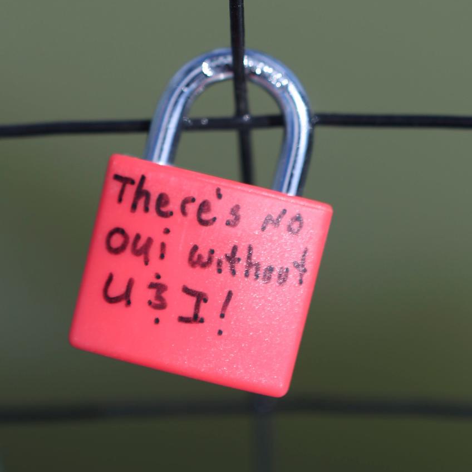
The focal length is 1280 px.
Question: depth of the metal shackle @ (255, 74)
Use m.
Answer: 0.237 meters

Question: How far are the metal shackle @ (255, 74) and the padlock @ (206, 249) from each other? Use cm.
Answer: 3.3 centimeters

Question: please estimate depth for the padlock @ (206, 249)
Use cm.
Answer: 23.0 centimeters

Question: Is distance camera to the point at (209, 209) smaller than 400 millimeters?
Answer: yes

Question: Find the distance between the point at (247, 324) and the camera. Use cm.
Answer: 23.1 centimeters

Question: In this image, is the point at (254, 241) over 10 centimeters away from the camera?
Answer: yes

